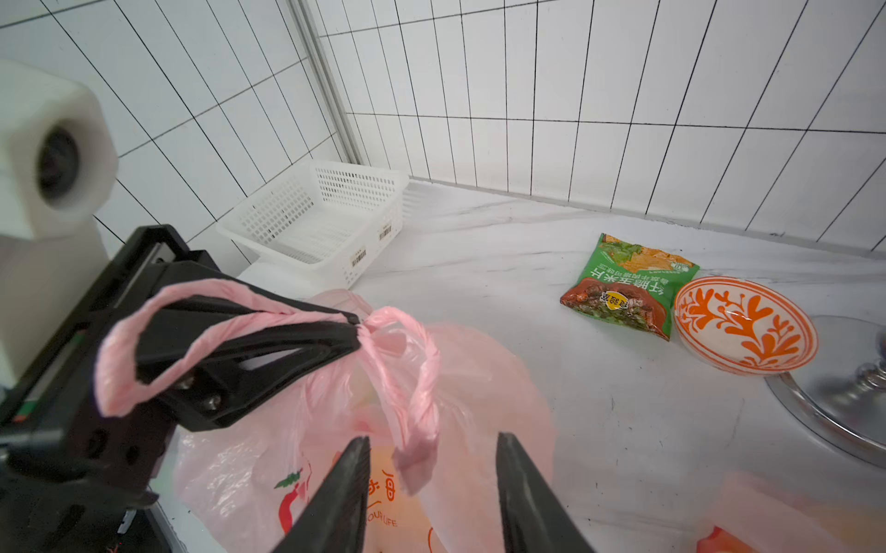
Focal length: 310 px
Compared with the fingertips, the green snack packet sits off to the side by 275 mm right.
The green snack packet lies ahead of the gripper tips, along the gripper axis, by 319 mm.
